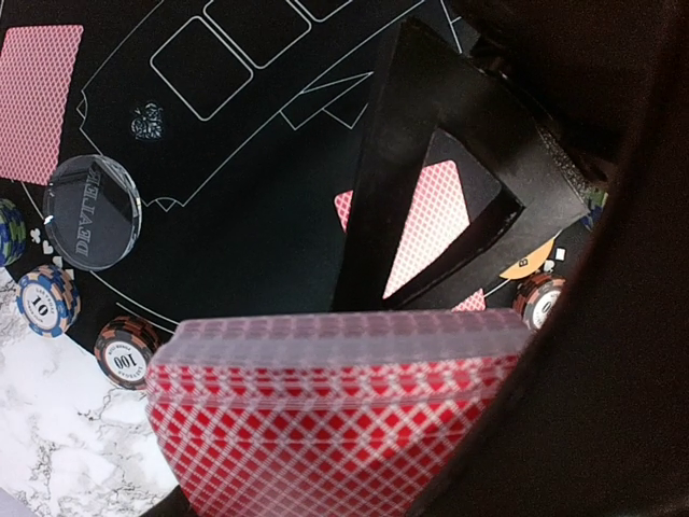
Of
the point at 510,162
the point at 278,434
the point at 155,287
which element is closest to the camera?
the point at 278,434

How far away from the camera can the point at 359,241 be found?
0.08 m

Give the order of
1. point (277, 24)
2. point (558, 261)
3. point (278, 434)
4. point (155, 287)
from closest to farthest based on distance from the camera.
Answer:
1. point (278, 434)
2. point (277, 24)
3. point (155, 287)
4. point (558, 261)

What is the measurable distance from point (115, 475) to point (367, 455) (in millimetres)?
298

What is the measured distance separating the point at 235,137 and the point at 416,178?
0.11 metres

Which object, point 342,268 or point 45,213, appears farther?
point 45,213

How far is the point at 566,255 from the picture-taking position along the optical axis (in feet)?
0.64

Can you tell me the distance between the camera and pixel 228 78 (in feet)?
0.48

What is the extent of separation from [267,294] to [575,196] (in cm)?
14.7

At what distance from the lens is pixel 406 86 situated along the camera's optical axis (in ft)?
0.21

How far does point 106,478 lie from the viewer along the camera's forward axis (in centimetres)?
22.1

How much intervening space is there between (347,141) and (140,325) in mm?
144

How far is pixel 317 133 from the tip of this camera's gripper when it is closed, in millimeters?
134

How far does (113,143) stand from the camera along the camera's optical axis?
148mm

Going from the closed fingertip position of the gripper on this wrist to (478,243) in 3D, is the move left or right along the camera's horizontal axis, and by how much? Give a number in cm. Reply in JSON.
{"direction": "right", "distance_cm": 3.1}

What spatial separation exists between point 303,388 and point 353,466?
1.7 centimetres

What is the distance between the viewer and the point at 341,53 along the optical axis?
0.488 ft

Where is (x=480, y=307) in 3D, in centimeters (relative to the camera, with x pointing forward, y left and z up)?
(19.7, -7.4, -2.4)

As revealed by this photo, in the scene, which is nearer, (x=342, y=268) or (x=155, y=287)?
(x=342, y=268)

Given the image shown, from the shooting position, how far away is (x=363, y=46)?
0.15 m

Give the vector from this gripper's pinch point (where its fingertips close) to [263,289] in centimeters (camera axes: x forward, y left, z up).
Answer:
(8.8, 4.6, 4.1)

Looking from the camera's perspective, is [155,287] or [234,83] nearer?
[234,83]

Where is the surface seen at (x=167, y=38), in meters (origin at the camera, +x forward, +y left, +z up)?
(0.135, 0.088, 0.109)

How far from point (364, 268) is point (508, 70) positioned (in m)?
0.05

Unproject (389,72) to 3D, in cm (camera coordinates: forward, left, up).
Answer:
(6.3, -0.7, 3.7)

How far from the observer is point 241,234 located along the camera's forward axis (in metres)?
0.17

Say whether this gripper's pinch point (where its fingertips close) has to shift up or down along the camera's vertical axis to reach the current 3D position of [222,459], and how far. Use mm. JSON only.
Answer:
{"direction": "up", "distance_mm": 23}
